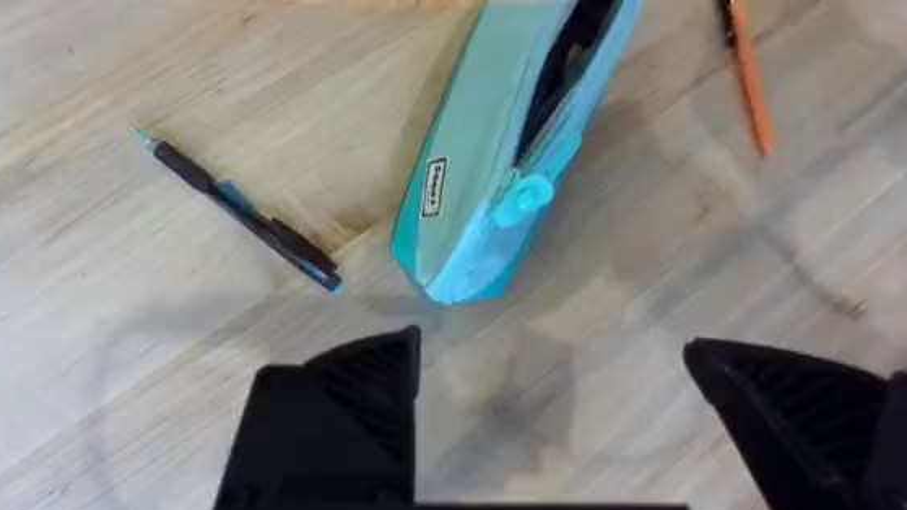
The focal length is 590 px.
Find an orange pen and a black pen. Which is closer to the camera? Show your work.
Orange pen: pixel (738, 25), depth ≈ 42.6 cm
Black pen: pixel (280, 236), depth ≈ 34.4 cm
Depths: 34.4 < 42.6
Closer to the camera: black pen
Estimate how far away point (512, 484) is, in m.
0.369
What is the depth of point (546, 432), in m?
0.377
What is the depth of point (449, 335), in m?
0.369
